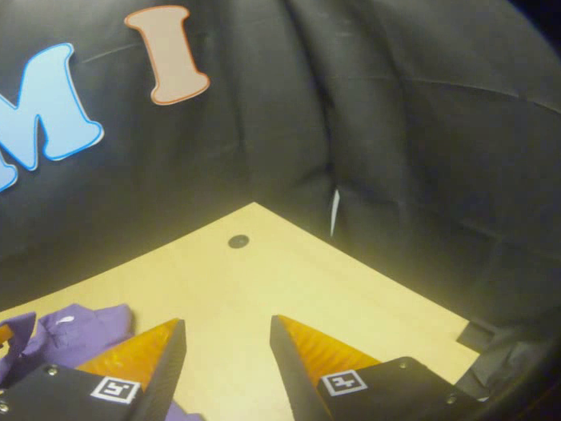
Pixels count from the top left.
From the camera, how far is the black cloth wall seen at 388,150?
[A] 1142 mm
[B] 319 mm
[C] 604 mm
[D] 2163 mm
[C] 604 mm
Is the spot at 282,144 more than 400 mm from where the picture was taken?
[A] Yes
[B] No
[A] Yes
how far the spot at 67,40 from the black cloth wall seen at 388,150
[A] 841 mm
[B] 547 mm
[A] 841 mm
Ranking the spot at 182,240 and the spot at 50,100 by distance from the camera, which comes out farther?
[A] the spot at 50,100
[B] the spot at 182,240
[B] the spot at 182,240
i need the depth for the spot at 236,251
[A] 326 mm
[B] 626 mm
[B] 626 mm
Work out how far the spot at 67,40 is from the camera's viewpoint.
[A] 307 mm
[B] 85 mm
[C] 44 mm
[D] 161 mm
[A] 307 mm
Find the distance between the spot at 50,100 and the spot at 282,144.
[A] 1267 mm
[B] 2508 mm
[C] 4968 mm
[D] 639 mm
[D] 639 mm
